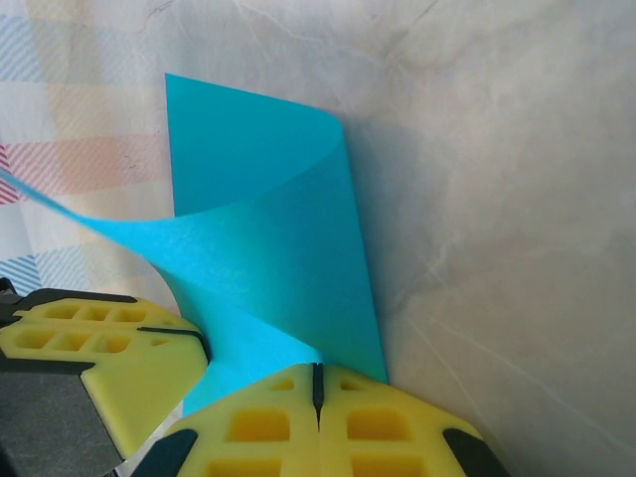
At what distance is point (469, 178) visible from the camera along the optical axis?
5.7 centimetres

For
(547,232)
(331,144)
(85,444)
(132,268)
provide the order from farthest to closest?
(132,268) > (85,444) > (331,144) > (547,232)

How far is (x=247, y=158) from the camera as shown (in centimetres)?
9.6

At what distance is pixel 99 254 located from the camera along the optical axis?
0.246 meters

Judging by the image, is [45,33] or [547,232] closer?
[547,232]

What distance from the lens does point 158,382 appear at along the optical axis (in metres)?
0.129

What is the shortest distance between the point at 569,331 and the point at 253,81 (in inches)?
3.04

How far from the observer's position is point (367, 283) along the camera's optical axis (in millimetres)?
75

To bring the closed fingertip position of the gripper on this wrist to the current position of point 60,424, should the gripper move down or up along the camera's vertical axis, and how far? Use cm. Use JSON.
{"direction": "down", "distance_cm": 2.1}

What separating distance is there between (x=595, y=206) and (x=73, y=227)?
0.328 metres

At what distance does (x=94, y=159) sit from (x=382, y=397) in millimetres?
196

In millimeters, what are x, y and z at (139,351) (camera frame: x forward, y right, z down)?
(127, -57, 36)

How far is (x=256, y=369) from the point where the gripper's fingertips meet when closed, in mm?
34

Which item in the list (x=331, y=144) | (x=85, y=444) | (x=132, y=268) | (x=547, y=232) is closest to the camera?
(x=547, y=232)

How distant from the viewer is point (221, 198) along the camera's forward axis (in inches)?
4.42

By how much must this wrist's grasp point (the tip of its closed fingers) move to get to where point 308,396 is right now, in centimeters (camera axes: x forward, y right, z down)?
(-1.9, -0.2, -0.5)

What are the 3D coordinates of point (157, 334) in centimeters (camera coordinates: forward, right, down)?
(13.8, -5.5, 3.3)

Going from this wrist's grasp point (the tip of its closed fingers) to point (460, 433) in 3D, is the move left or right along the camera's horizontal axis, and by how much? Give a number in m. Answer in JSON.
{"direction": "right", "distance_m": 0.022}

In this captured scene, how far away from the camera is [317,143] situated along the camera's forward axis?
0.077 meters

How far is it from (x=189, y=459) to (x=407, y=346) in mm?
41

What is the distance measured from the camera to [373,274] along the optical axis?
7.6cm

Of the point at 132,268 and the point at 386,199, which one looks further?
the point at 132,268

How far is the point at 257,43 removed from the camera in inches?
3.31

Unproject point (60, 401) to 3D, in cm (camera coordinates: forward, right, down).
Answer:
(11.4, -7.5, 4.8)

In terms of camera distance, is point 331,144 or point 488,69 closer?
point 488,69

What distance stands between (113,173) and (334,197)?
153 mm
